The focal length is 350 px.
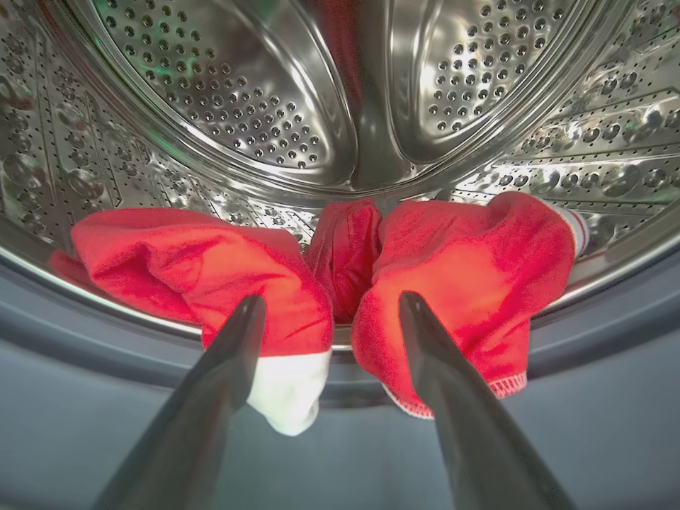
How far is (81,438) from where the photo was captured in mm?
132

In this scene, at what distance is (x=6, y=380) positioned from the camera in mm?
128

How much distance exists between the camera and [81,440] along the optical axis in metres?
0.131

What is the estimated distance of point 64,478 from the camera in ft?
0.399

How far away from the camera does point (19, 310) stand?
14.3 centimetres

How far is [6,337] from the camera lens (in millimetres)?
137

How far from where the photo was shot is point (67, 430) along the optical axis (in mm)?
131

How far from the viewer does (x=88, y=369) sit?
0.149 metres
